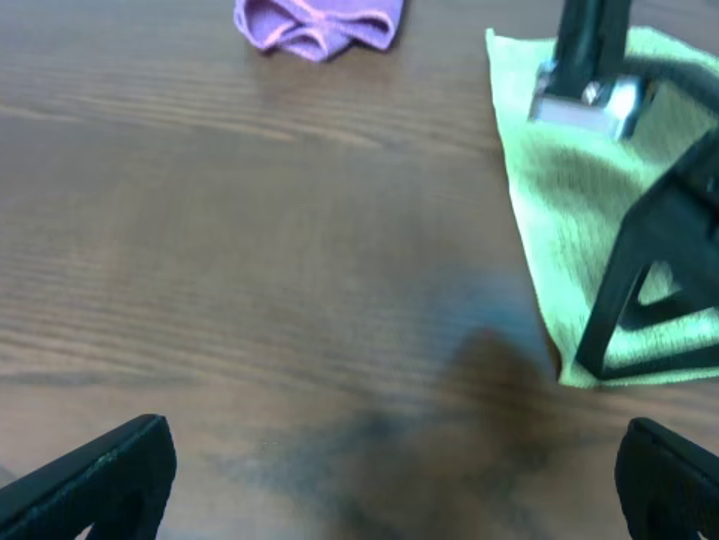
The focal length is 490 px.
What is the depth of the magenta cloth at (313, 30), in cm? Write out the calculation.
Actual size ≈ 12.2 cm
Edges: (240, 30), (396, 30)
Size in the image = 396 − 240 = 156 px
Distance from the camera = focal length × actual size / size in the image = 490 × 12.2 / 156 = 38.3 cm
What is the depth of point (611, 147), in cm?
34.0
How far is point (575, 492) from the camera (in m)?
0.223
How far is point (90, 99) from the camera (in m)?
0.369
